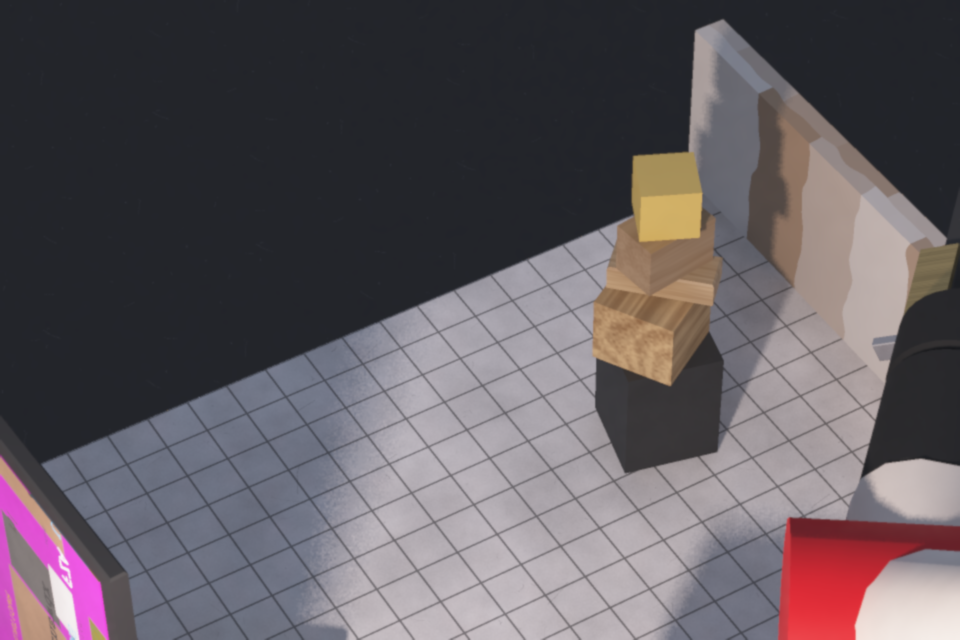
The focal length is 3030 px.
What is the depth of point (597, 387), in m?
1.748
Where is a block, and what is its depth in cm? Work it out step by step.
Pixel: (662, 255)
Opposite edges: (616, 259), (713, 246)
Size in the image = sqrt((713 - 616)**2 + (259 - 246)**2) = 98 px
Actual size ~ 5.4 cm
Distance from the camera = focal length * actual size / size in the image = 3030 * 5.4 / 98 = 167.0 cm
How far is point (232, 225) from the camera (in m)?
3.123
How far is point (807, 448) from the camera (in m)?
1.740
